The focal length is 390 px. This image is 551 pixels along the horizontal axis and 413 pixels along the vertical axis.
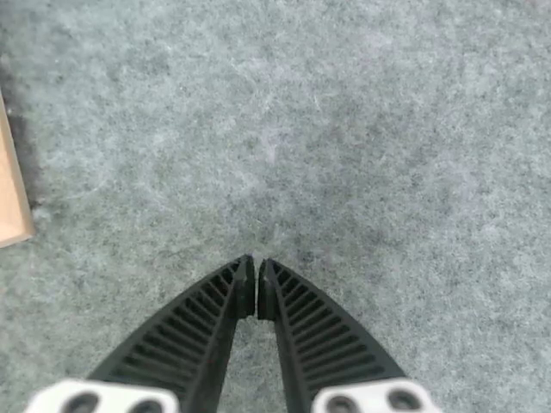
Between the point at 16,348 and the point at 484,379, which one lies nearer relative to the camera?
the point at 16,348

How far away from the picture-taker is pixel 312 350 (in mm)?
88

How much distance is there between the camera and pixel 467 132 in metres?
0.196

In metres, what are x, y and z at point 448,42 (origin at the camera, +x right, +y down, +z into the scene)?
(0.093, -0.084, 0.207)

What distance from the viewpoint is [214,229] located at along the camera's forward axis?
16.3 centimetres

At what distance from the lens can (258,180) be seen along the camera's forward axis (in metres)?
0.172

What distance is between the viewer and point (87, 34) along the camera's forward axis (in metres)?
0.175

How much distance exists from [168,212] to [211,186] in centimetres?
2.1

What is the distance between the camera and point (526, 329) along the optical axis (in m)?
0.174

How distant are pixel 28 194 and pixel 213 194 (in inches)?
2.85

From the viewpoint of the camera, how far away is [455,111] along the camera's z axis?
19.8 centimetres

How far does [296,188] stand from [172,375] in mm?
106

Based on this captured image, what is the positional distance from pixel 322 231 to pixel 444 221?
0.059 m

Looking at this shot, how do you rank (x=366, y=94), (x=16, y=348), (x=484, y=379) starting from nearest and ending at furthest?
(x=16, y=348)
(x=484, y=379)
(x=366, y=94)

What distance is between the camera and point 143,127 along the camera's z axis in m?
0.169

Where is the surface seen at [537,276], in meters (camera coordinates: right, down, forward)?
(0.123, 0.035, 0.182)

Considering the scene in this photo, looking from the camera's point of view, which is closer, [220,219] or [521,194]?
[220,219]

